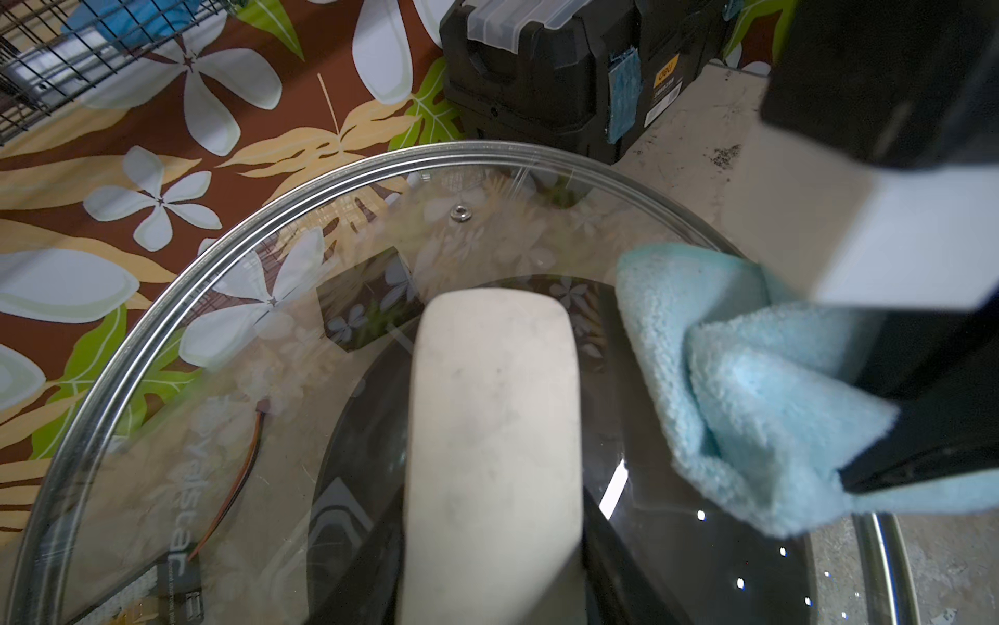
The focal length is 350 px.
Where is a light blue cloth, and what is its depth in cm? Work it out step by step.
Position in the image: (751, 361)
Edge pixels: (682, 475), (878, 329)
Span in the image = √((878 − 682)² + (475 − 329)²) = 244 px
Actual span ≈ 7.3 cm
Distance = focal length × actual span ÷ span in the image = 350 × 7.3 ÷ 244 = 10.5 cm
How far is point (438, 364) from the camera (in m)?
0.078
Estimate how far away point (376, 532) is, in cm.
7.3
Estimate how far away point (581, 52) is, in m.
0.305
